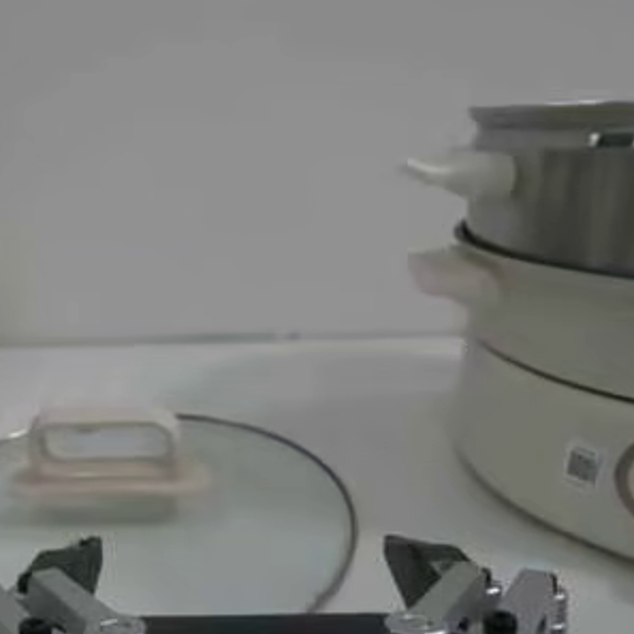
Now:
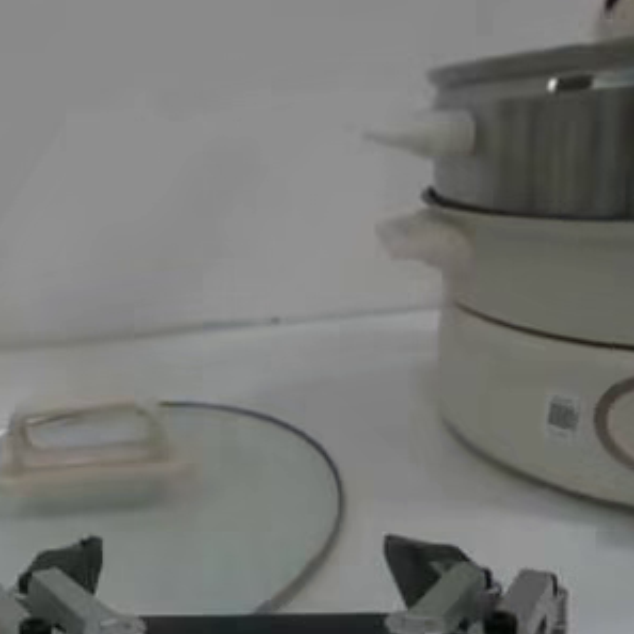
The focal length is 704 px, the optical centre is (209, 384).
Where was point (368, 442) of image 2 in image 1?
[382, 473]
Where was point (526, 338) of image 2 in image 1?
[550, 386]
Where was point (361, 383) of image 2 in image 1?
[377, 410]
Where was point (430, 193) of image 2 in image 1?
[462, 229]
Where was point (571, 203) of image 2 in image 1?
[606, 258]
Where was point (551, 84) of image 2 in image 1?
[593, 138]
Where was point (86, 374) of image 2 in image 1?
[102, 380]
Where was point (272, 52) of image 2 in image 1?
[309, 72]
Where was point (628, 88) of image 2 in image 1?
out of view
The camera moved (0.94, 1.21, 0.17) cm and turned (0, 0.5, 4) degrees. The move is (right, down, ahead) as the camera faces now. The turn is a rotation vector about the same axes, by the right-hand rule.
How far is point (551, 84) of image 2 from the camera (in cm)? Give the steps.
In image 1: (593, 138)
Lens distortion: small
Corrected for the turn = (593, 138) rotated by (0, -0.5, -4) degrees = (567, 113)
Parallax in y = 113 - 84 = 29 px
Pixels from centre = 113 - 384 = -271 px
Depth = (focal length × move down - pixels from centre × move ahead) / parallax = (704 × 1.21 - (-271) × 0.17) / 29 = (851.84 - (-46.07)) / 29 = 897.91 / 29 = 31.0 cm
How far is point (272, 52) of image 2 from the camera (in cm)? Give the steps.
In image 1: (309, 72)
Lens distortion: small
Corrected for the turn = (309, 72) rotated by (0, -0.5, -4) degrees = (281, 66)
Parallax in y = 66 - 52 = 14 px
Pixels from centre = 66 - 384 = -318 px
Depth = (focal length × move down - pixels from centre × move ahead) / parallax = (704 × 1.21 - (-318) × 0.17) / 14 = (851.84 - (-54.06)) / 14 = 905.9 / 14 = 64.7 cm
